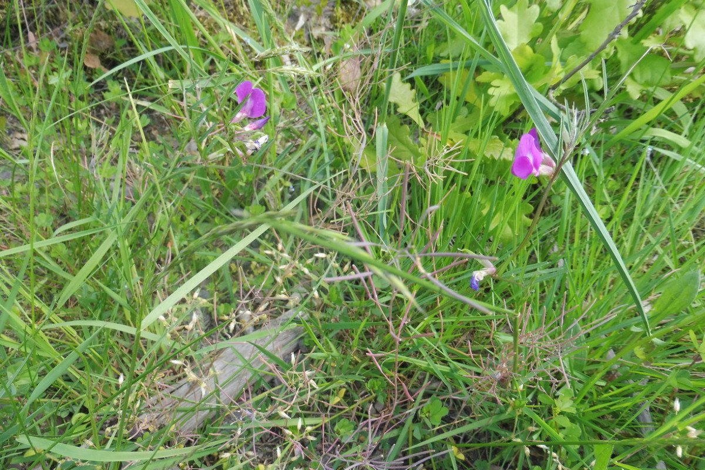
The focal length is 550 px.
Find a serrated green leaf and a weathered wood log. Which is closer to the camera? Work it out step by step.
Serrated green leaf: pixel (405, 99), depth ≈ 34.7 cm
Weathered wood log: pixel (220, 378), depth ≈ 30.5 cm
Comparison: 30.5 < 34.7
Closer to the camera: weathered wood log
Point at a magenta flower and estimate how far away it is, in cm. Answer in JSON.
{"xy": [531, 158], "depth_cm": 25.8}
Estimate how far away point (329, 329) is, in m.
0.309
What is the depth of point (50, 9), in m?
0.416
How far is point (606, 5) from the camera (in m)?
0.330
